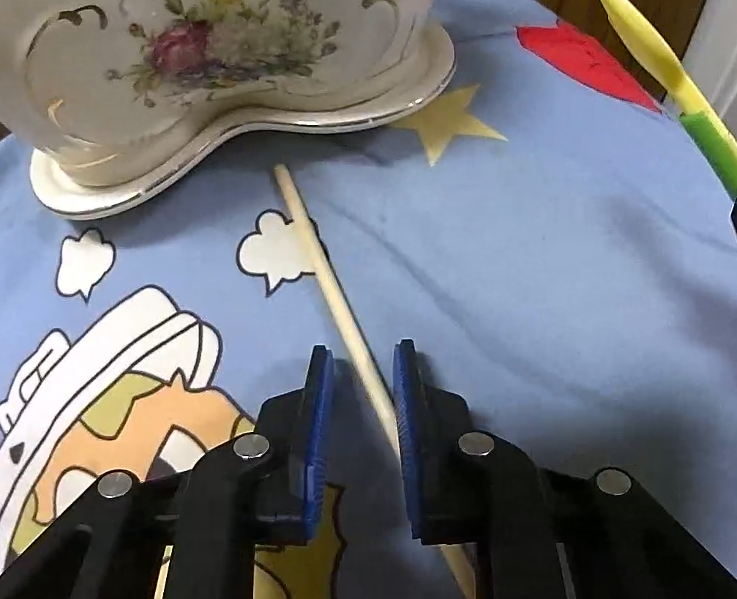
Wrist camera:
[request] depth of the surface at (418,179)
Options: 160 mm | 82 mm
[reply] 160 mm
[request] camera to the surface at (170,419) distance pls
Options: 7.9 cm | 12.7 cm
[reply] 12.7 cm
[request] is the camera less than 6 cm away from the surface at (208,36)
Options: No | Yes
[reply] No
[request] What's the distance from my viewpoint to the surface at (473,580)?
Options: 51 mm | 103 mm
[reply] 103 mm
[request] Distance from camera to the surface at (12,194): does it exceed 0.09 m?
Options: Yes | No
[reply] Yes
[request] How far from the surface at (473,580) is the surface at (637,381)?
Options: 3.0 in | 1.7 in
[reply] 3.0 in
